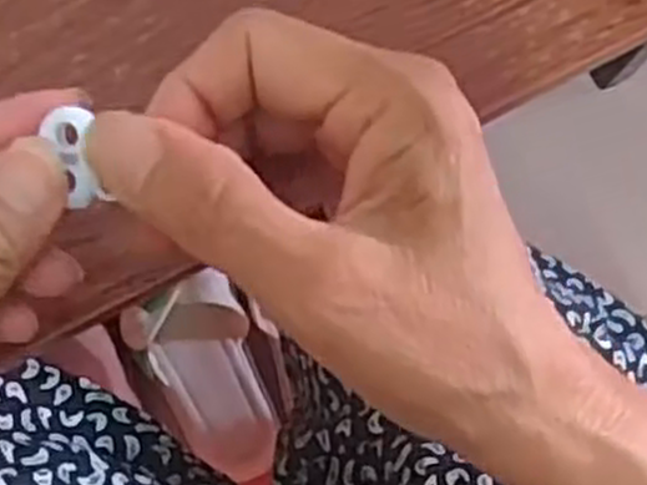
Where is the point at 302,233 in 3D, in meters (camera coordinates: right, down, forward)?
(-0.004, -0.002, 0.208)

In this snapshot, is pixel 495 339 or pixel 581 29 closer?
pixel 495 339

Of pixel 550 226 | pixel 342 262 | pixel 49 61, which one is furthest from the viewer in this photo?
pixel 550 226

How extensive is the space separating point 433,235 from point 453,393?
1.38 inches

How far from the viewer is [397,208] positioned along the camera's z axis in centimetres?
21.9

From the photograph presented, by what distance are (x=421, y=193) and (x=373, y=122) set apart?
1.9cm

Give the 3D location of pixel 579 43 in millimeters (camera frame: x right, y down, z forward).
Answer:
(84, -66, 335)

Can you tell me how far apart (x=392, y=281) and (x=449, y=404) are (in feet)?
0.10

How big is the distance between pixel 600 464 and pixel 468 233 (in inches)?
2.54

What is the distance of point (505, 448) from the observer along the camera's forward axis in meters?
0.23

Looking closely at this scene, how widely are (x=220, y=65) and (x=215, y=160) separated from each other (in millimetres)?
28

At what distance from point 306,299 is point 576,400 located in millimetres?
73

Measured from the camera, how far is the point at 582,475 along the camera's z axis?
0.23 m

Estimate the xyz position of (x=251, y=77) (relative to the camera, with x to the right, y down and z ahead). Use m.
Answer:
(-0.017, -0.038, 0.230)

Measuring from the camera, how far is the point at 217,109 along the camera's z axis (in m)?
0.23

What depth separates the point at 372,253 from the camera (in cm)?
21.1

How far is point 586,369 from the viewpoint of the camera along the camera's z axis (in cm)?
23.9

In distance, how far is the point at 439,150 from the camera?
0.713 feet

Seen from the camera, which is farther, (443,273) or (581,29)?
(581,29)

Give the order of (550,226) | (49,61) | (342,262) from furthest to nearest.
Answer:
1. (550,226)
2. (49,61)
3. (342,262)

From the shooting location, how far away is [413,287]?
21.2 cm

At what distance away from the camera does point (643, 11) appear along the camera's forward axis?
336mm

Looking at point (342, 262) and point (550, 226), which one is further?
point (550, 226)
